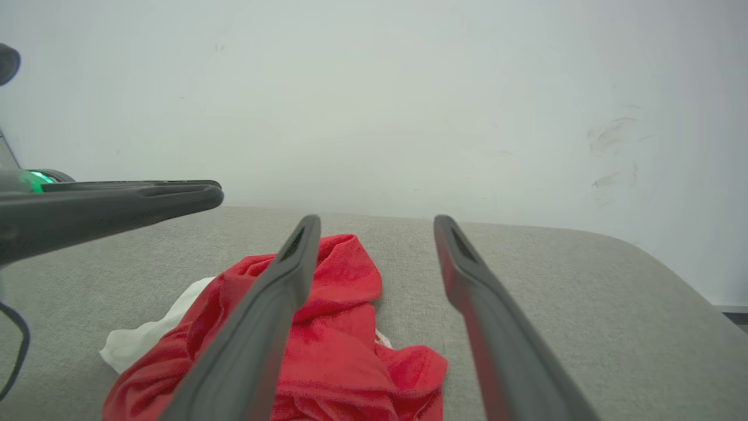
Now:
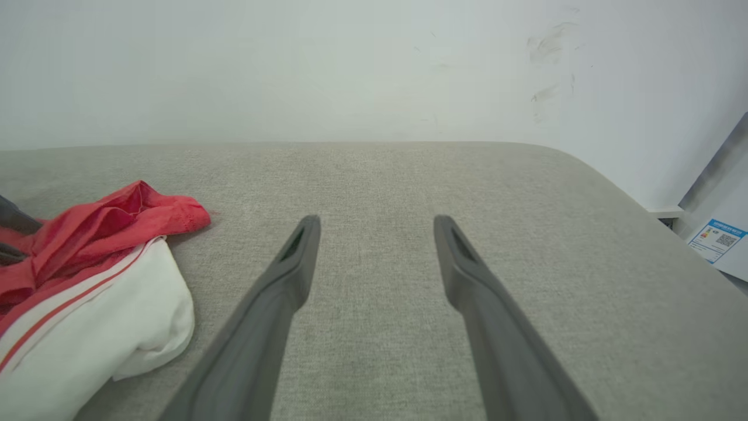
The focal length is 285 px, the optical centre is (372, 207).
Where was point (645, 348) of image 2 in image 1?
out of view
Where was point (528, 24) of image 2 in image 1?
[588, 119]
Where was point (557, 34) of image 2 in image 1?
[617, 128]
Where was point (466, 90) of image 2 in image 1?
[525, 174]
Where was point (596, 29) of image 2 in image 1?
[657, 124]
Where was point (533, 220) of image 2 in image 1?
[604, 322]
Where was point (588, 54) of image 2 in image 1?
[650, 146]
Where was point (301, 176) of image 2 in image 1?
[379, 254]
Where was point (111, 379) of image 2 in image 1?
out of view
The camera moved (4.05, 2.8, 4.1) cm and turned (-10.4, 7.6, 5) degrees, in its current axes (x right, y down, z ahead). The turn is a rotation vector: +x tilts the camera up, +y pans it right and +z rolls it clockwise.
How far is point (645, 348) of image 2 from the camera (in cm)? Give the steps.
Same point in image 1: out of view, so can't triangulate
Depth by eye ≈ 16.7 cm
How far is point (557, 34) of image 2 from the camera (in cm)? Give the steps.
Same point in image 1: (617, 128)
Lens distortion: too large to triangulate
Depth by eye ≈ 48.7 cm
